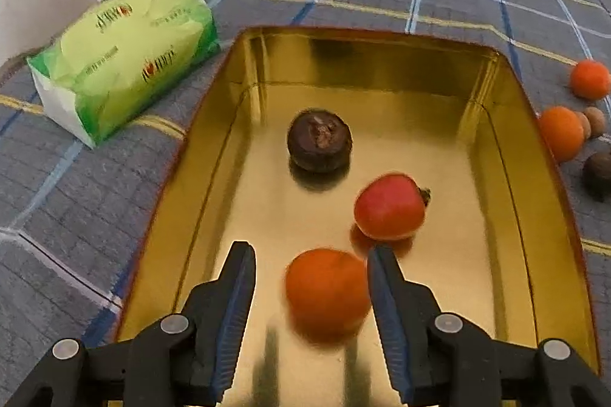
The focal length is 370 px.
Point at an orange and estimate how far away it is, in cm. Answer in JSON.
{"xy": [562, 132], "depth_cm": 19.9}
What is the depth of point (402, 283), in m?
0.092
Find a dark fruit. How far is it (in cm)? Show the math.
Pixel: (319, 138)
Endpoints: (286, 141), (351, 141)
Apparent size = 351 - 286 = 65 px
Physical size ≈ 3.6 cm
Distance from the camera = focal length × physical size / apparent size = 370 × 3.6 / 65 = 20.5 cm
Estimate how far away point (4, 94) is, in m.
0.280
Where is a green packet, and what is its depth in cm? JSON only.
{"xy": [130, 47], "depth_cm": 22.4}
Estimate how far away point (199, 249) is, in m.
0.178
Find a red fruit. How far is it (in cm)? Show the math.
Pixel: (390, 206)
Endpoints: (369, 237), (412, 180)
Apparent size = √((412 - 369)² + (237 - 180)²) = 71 px
Physical size ≈ 3.4 cm
Distance from the camera = focal length × physical size / apparent size = 370 × 3.4 / 71 = 17.7 cm
